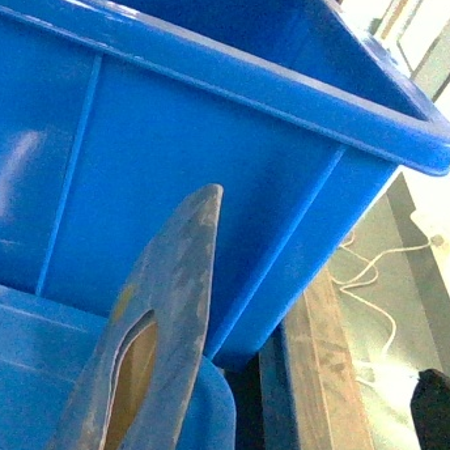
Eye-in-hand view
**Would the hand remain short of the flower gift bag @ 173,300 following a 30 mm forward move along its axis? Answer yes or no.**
No.

